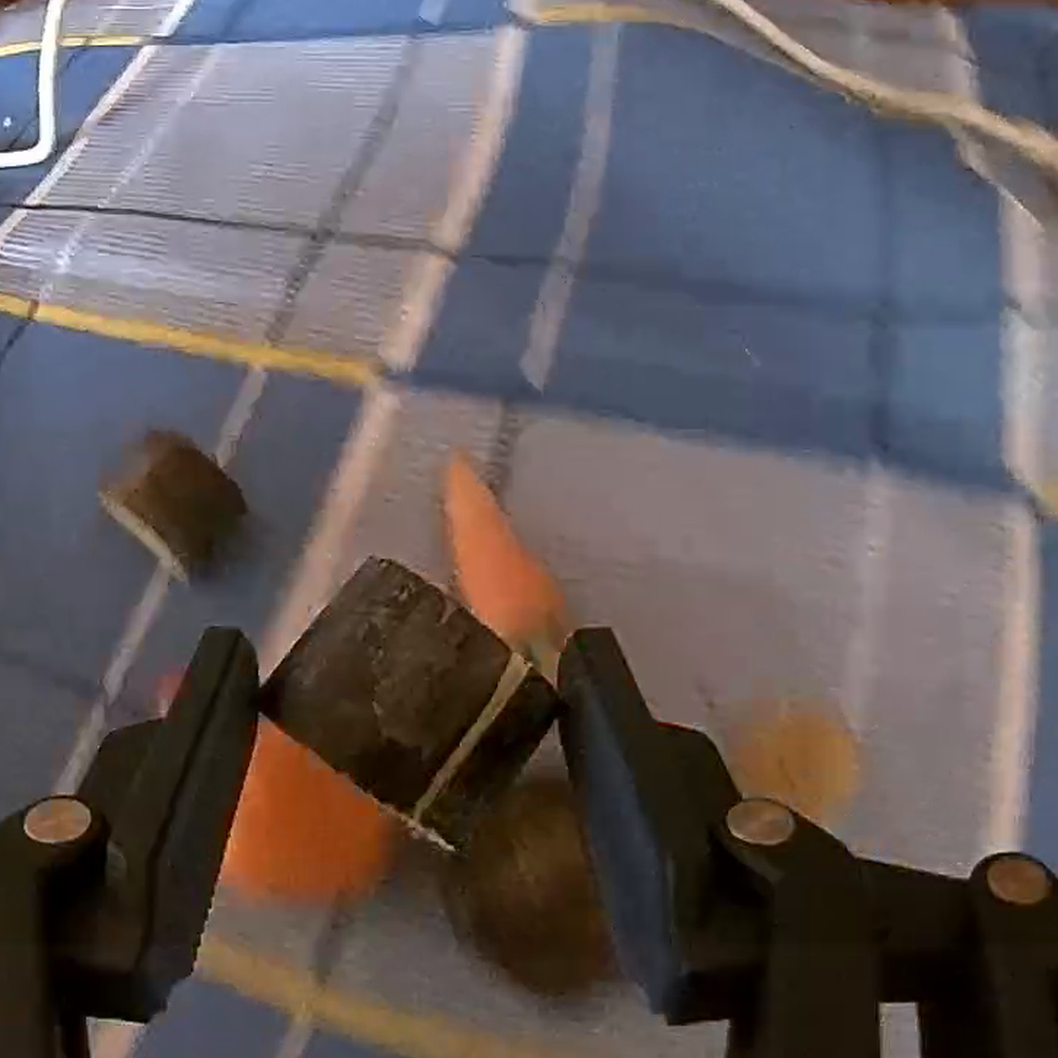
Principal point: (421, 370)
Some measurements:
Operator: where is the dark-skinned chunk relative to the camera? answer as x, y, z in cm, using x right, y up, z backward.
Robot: (0.2, -3.6, -10.1)
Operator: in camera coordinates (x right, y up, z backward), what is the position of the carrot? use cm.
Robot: (2.1, -3.0, -19.7)
